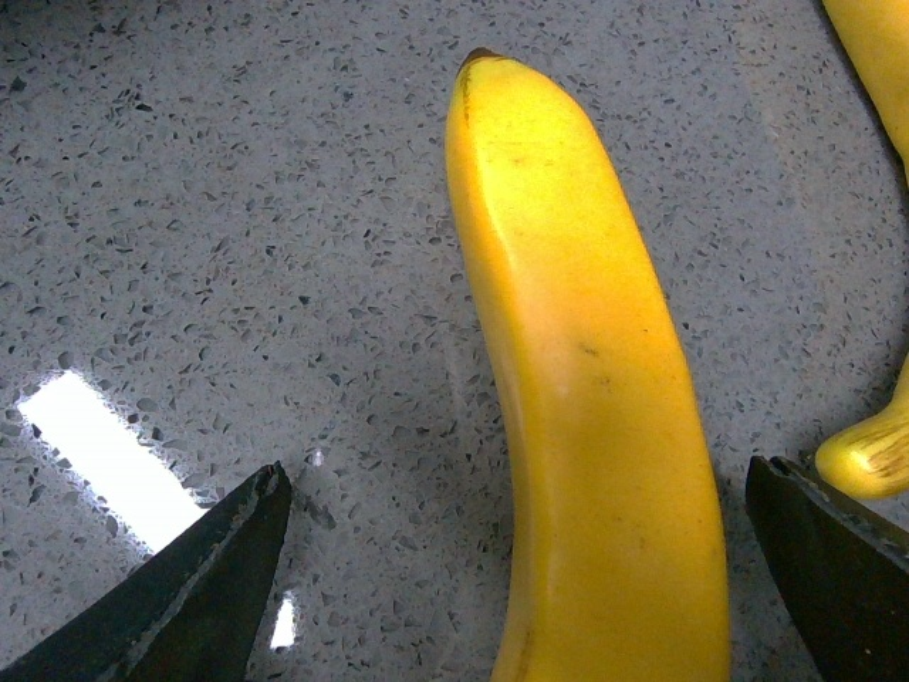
Q: how far left or right do the fingers have to go to be in line with the long banana @ 862,461
Answer in a sentence.
A: It's 7.7 centimetres to the right.
Q: How far does the camera sit from the long banana @ 862,461? Tell me briefly.
A: Approximately 11.7 centimetres.
